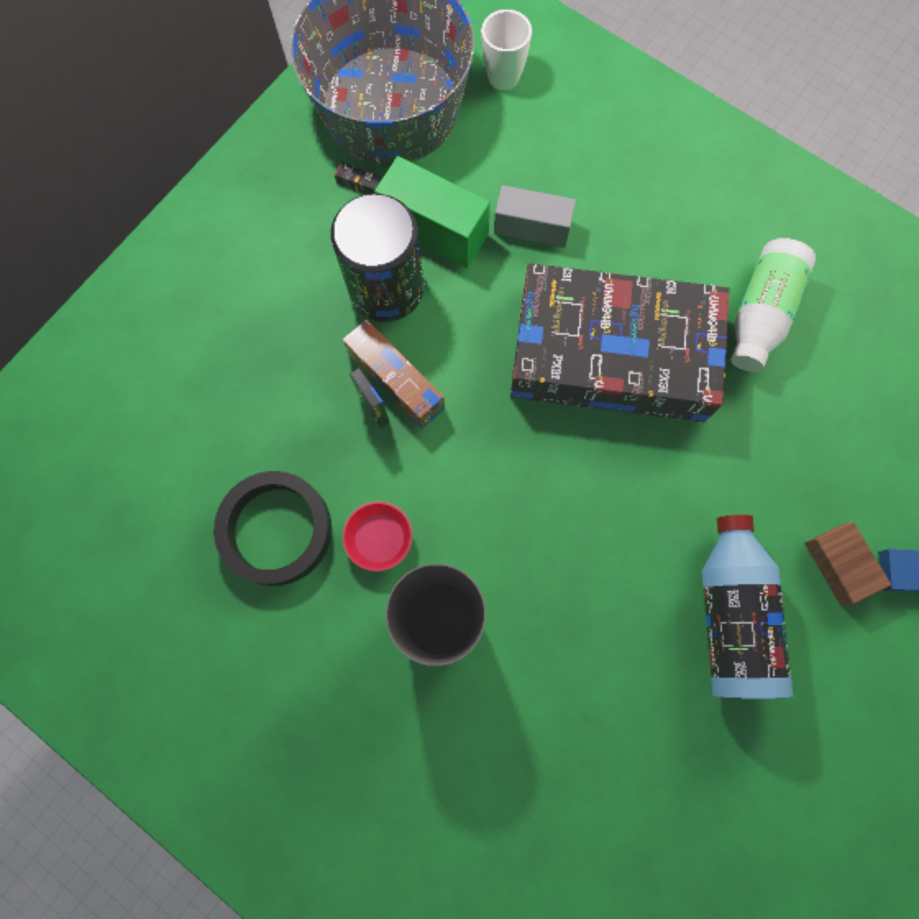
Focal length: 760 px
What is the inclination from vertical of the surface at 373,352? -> 90 degrees.
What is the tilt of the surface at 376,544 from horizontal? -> 0 degrees.
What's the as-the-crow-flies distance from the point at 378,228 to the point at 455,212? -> 9.4 centimetres.
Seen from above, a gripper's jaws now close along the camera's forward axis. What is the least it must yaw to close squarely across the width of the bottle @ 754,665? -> 89 degrees.
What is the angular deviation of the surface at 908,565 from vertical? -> 90 degrees.
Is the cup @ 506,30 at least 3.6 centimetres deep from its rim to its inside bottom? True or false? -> True.
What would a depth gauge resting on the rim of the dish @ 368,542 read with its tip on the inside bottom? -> 1.5 centimetres.
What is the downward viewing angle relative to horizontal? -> 76 degrees.
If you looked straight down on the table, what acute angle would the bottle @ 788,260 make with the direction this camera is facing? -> 26 degrees.
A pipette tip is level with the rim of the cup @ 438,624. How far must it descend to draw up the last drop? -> 10.4 centimetres.
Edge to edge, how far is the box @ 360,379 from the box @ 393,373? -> 1.1 centimetres.
